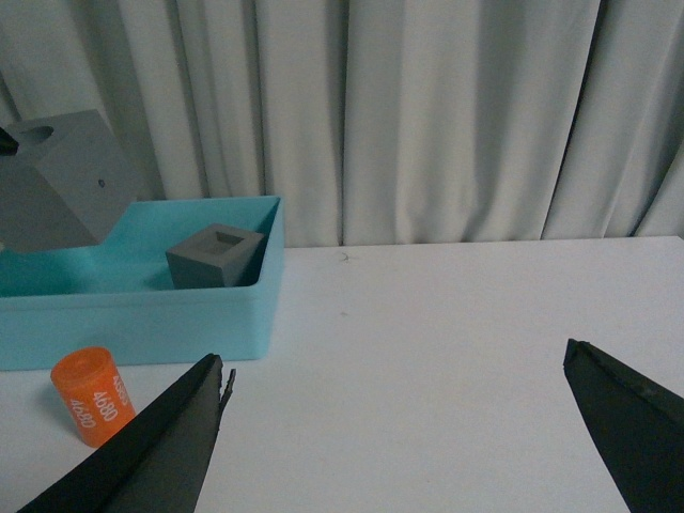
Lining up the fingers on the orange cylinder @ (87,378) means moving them 0.219 metres to the left and 0.187 metres down.
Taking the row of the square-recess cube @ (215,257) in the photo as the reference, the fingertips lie below it.
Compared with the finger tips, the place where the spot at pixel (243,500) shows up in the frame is lower.
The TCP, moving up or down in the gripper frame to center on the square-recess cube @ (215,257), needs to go 0.176 metres down.
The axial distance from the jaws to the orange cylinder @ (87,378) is 0.175 metres.
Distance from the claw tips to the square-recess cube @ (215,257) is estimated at 0.430 metres.
